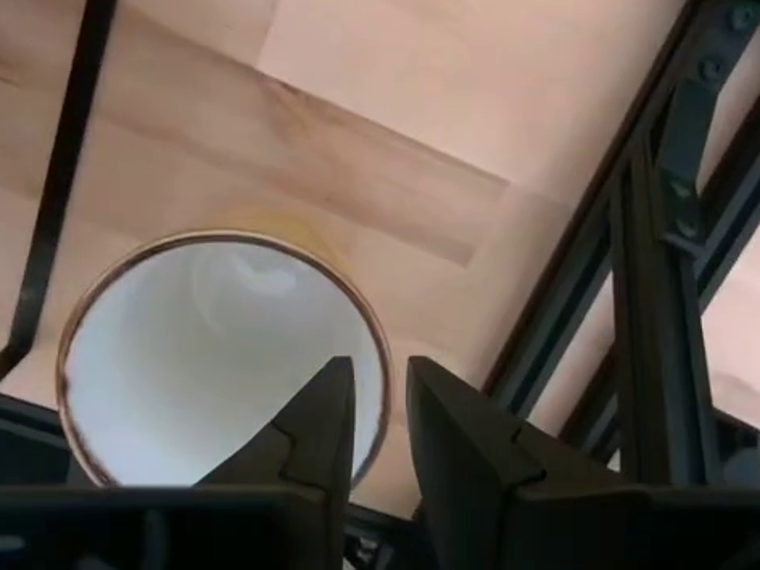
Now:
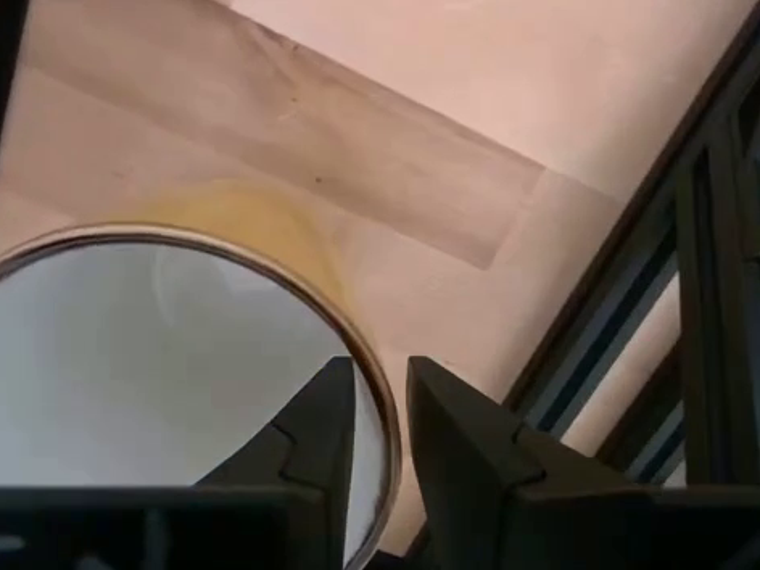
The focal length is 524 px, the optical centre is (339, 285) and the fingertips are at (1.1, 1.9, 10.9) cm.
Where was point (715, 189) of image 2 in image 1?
[635, 193]
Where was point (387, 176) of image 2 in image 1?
[383, 194]
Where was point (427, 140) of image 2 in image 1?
[413, 165]
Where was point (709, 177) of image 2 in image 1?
[631, 184]
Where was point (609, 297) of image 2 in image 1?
[563, 286]
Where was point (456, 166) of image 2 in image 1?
[438, 184]
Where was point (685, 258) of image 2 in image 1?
[614, 248]
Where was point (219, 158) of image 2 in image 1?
[249, 184]
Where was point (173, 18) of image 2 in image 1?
[211, 78]
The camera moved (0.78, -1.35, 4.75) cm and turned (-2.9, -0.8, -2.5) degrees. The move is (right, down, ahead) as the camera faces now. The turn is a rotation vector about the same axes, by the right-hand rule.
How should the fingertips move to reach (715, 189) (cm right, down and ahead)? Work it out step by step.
Match in image 1: (635, 193)
Lens distortion: small
With the camera's turn undone = (635, 193) rotated by (2.9, 0.8, 2.5) degrees = (652, 178)
Disparity in x = 652 - 715 = -63 px
Pixels from centre = 652 - 339 = 313 px
Depth = (focal length * move right - pixels from centre * move ahead) / disparity = (524 * 0.78 - 313 * 4.75) / (-63) = (408.72 - 1486.75) / (-63) = -1078.03 / (-63) = 17.1 cm
Right of the camera ≈ 12.5 cm
Down from the camera ≈ -3.2 cm
From the fingertips = (right, down, depth) - fingertips = (12.5, -3.2, 17.1) - (1.1, 1.9, 10.9) = (11.4, -5.1, 6.2) cm
Between the fingers? no
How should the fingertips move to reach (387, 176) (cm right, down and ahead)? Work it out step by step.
Match in image 1: (383, 194)
Lens distortion: small
With the camera's turn undone = (383, 194) rotated by (2.9, 0.8, 2.5) degrees = (395, 168)
Disparity in x = 395 - 387 = 8 px, too small to triangulate
Depth ≈ 20.0 cm
Right of the camera = (x - centre x) * depth / focal length = (387 - 339) * 20.0 / 524 = 1.8 cm
Down from the camera = (y - centre y) * depth / focal length = (176 - 285) * 20.0 / 524 = -4.2 cm
From the fingertips = (right, down, depth) - fingertips = (1.8, -4.2, 20.0) - (1.1, 1.9, 10.9) = (0.7, -6.1, 9.1) cm
Between the fingers? no
